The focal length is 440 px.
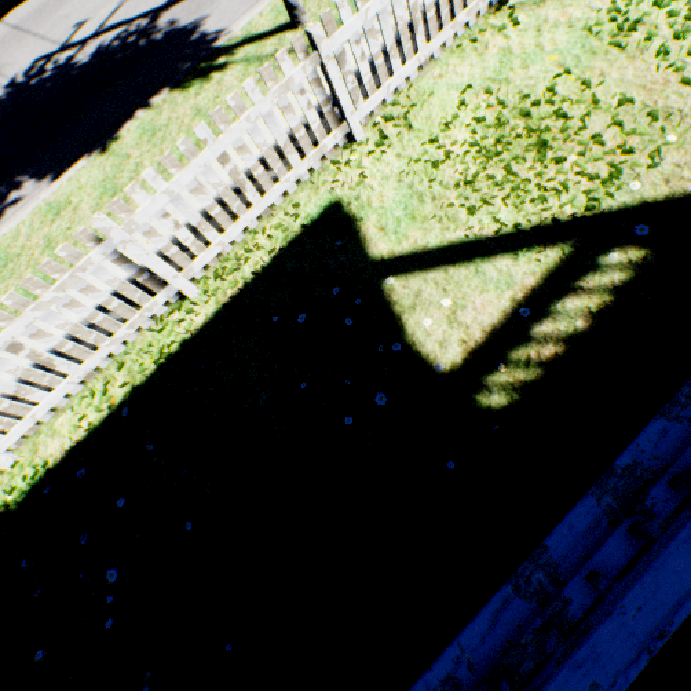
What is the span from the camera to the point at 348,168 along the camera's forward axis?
473 centimetres

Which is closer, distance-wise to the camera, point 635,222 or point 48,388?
point 635,222

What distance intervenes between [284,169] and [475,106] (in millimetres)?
2097

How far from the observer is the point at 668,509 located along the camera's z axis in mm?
1817

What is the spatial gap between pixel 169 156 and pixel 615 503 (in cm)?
398

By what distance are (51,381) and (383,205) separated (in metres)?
3.71

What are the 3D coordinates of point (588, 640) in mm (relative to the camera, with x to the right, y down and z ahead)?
(551, 661, 1025)

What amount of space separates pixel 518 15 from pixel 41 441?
22.9 feet

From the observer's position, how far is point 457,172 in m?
4.20

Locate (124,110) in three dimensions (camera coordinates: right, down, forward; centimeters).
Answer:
(-352, -378, 691)

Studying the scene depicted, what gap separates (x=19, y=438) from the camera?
15.3 ft

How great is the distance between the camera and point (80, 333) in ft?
14.1

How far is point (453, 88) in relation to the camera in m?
4.65

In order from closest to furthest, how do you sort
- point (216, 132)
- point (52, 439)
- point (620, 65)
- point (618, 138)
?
point (618, 138) < point (620, 65) < point (52, 439) < point (216, 132)

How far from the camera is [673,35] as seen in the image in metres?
3.88

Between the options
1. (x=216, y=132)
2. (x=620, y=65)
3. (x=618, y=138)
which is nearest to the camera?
(x=618, y=138)

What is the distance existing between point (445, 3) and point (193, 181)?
130 inches

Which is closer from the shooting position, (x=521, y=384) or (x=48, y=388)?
(x=521, y=384)

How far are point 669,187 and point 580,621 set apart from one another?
332 cm

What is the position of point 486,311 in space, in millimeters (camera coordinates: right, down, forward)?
(1166, -292, 3575)

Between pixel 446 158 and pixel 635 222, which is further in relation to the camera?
pixel 446 158

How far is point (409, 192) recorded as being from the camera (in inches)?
170

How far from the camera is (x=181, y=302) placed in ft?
15.7
